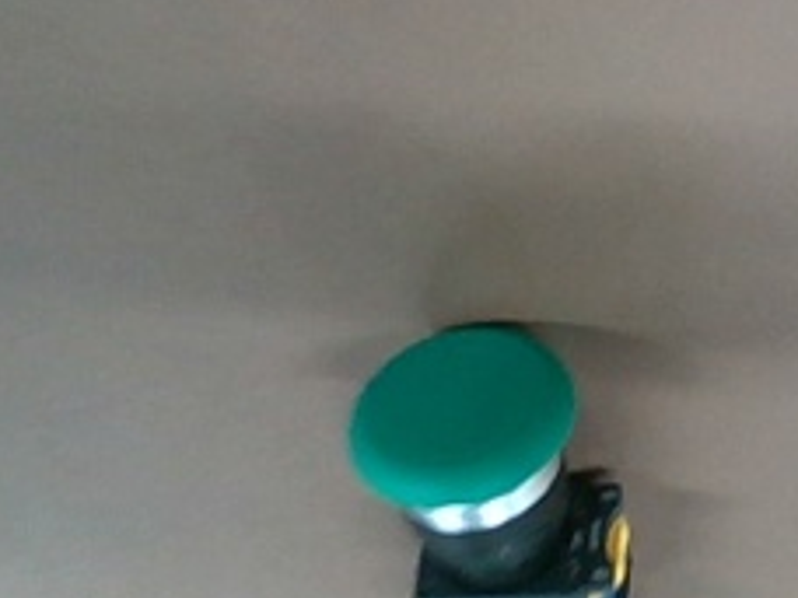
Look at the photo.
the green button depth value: 227 millimetres.
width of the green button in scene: 38 millimetres.
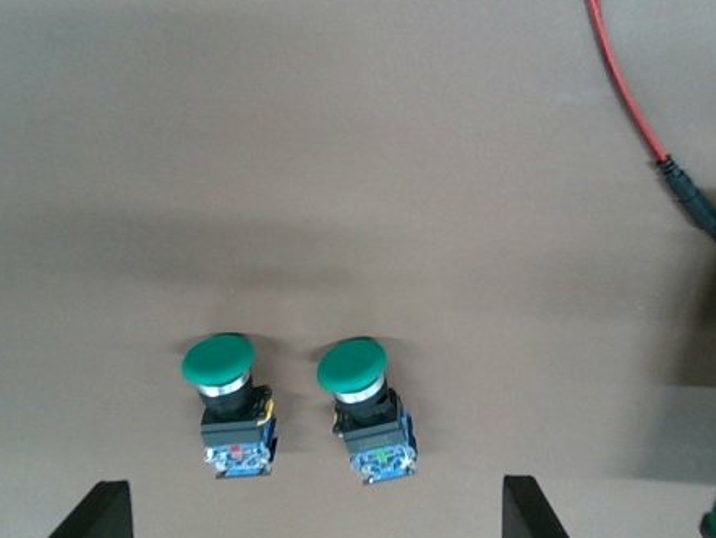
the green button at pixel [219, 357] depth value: 330 millimetres.
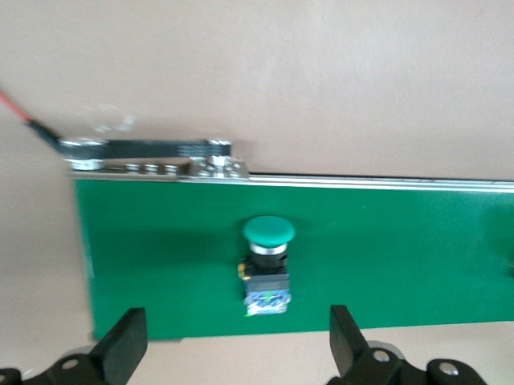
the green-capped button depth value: 246 millimetres.
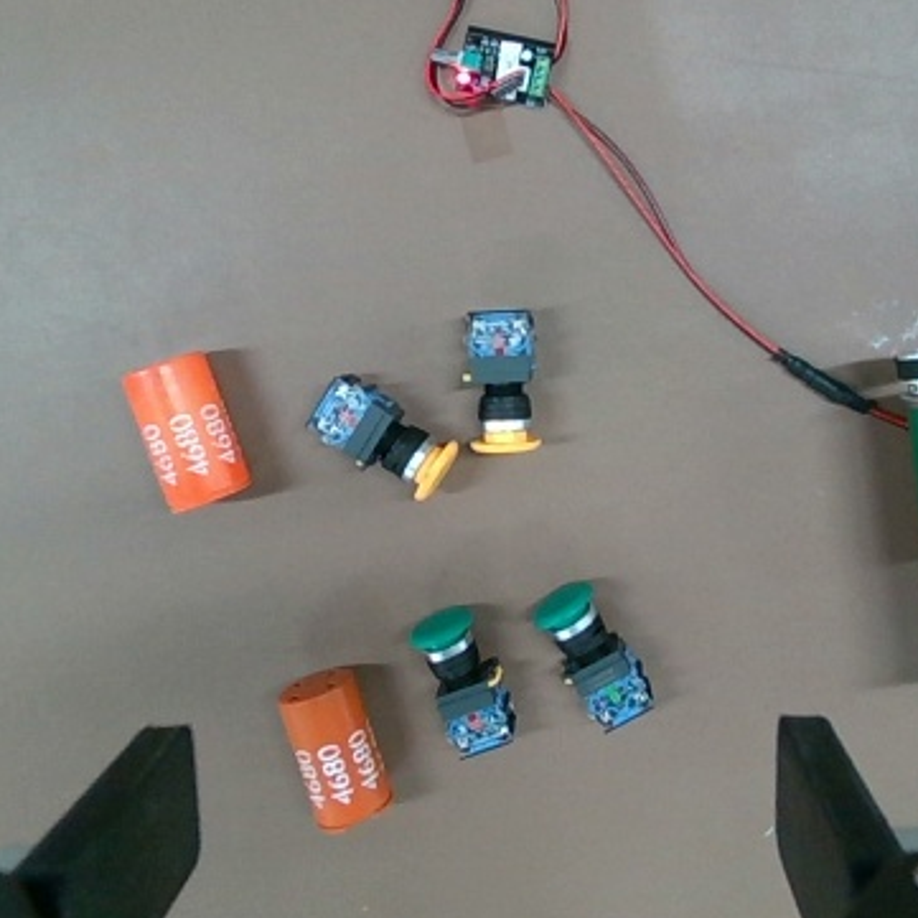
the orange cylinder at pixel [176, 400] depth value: 528 millimetres.
